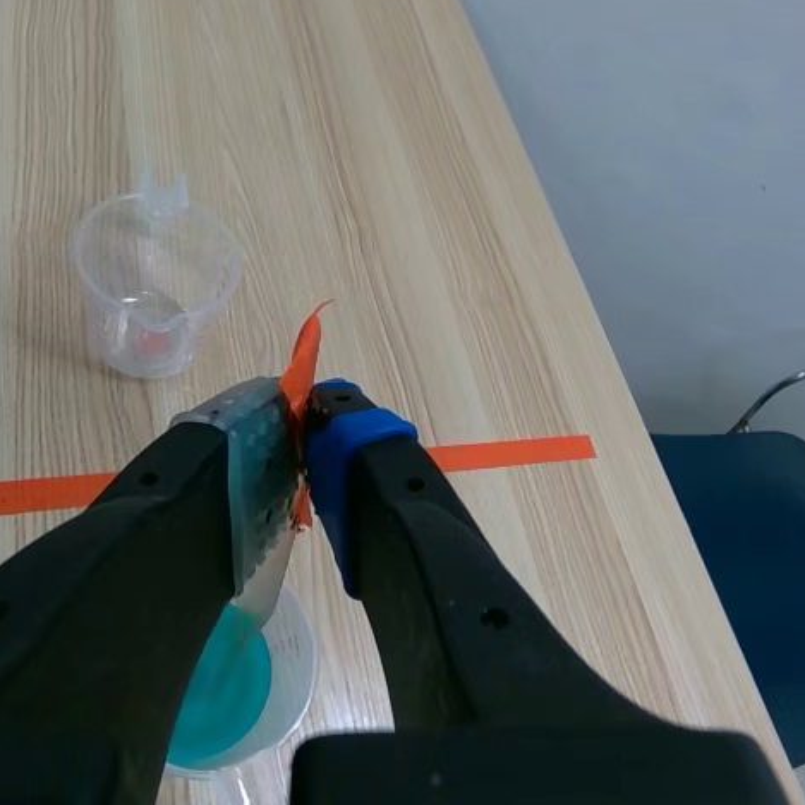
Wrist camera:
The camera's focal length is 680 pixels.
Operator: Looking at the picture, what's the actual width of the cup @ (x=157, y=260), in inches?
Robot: approx. 3.6 in
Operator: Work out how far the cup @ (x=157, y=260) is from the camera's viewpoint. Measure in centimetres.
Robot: approx. 48.4 cm
